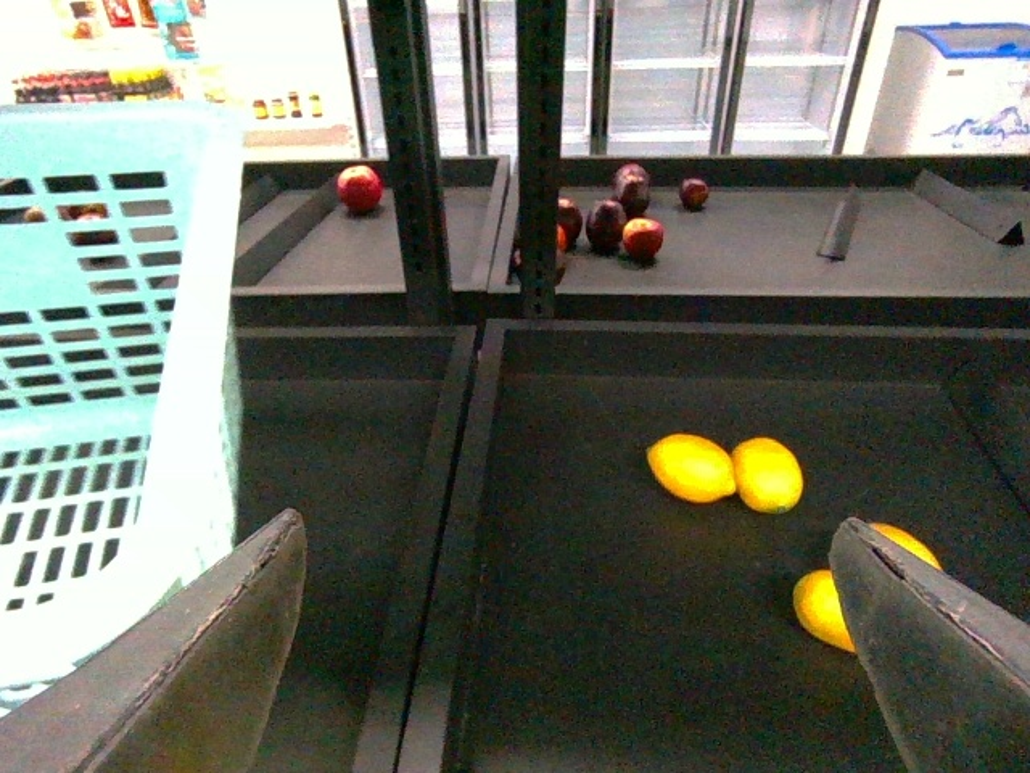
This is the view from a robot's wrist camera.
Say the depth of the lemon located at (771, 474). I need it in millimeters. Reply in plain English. Seen from the camera, the lemon located at (771, 474) lies at a depth of 642 mm.
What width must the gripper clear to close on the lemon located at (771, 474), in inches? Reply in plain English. In reality, the lemon located at (771, 474) is 2.5 in wide.
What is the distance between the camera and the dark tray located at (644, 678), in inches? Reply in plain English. The dark tray located at (644, 678) has a depth from the camera of 20.1 in.
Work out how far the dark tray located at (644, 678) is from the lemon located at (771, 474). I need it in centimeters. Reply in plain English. The direct distance between the dark tray located at (644, 678) and the lemon located at (771, 474) works out to 25.0 cm.
